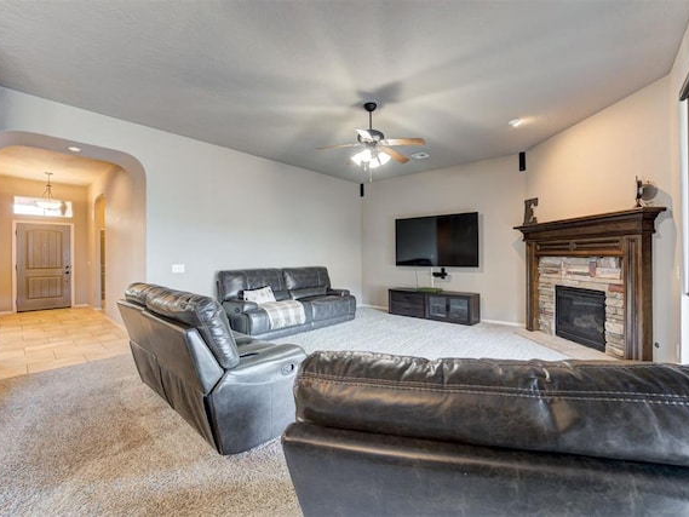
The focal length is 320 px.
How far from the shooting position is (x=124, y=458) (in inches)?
75.7

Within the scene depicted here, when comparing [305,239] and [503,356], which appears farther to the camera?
[305,239]

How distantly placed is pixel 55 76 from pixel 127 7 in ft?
4.70

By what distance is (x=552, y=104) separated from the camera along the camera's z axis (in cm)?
342

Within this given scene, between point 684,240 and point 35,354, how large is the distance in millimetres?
6773

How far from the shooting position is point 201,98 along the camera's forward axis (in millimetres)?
3369

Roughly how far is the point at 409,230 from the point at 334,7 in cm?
447

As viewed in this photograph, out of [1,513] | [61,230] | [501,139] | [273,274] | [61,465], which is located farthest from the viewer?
[61,230]

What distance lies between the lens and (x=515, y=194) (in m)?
5.08

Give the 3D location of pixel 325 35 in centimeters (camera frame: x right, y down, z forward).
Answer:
(-14, -163, 238)

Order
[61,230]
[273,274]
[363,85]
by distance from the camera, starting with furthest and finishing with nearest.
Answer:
[61,230], [273,274], [363,85]

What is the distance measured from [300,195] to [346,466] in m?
5.62

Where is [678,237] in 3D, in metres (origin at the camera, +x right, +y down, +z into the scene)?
(2.95, -0.18, 2.78)

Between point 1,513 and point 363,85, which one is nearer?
point 1,513

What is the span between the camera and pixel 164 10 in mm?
2169

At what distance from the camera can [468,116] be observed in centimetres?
372

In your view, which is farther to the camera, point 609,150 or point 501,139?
point 501,139

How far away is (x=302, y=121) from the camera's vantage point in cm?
387

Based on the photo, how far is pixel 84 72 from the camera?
9.50 ft

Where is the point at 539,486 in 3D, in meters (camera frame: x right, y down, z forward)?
(0.38, 0.44, 0.62)

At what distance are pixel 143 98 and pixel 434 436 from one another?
4030 mm

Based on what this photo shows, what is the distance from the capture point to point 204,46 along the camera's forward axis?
253cm

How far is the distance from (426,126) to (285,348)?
3205 mm
